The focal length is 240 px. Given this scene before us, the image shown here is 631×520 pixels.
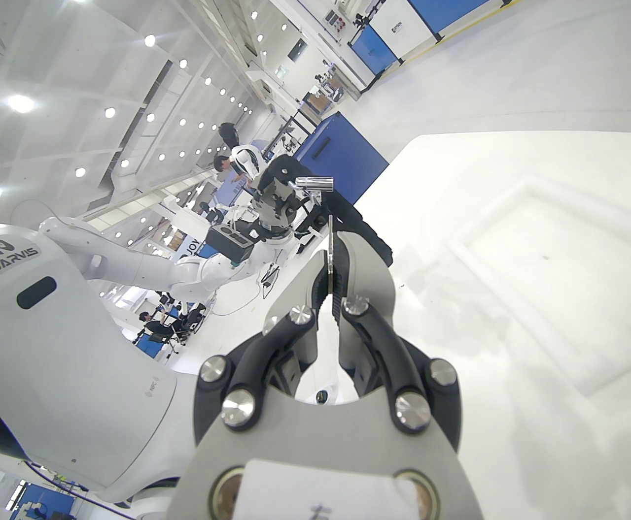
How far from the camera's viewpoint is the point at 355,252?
0.355 feet

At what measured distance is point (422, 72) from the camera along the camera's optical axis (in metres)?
3.27

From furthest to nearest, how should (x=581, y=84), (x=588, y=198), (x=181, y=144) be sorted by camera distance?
(x=181, y=144)
(x=581, y=84)
(x=588, y=198)

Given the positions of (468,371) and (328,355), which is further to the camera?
(328,355)

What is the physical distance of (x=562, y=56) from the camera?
1.36 m

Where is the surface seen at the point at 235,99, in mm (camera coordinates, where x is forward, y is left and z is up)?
(6004, 2298, 3811)

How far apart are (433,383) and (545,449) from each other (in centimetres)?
26.2

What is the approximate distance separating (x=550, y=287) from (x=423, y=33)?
204.21 inches

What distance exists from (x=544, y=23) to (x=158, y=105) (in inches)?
229.03

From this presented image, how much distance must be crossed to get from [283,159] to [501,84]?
224.0 cm

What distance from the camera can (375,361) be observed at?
0.07 m

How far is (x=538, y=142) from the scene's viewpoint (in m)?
0.40

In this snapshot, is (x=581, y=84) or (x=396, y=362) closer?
(x=396, y=362)

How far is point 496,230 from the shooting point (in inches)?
14.21

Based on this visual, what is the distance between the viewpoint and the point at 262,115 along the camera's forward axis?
6018 mm

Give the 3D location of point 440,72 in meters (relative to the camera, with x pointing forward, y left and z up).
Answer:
(2.750, -1.372, 2.054)

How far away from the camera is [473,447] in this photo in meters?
0.24

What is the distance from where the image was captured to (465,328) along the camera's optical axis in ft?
1.07

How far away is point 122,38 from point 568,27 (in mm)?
4932

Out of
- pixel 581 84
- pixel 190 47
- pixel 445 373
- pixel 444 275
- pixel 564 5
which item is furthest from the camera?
pixel 190 47

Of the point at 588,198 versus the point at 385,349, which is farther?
the point at 588,198

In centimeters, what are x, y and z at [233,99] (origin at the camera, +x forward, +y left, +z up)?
(596.1, 234.8, 380.0)

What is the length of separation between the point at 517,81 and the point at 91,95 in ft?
16.41
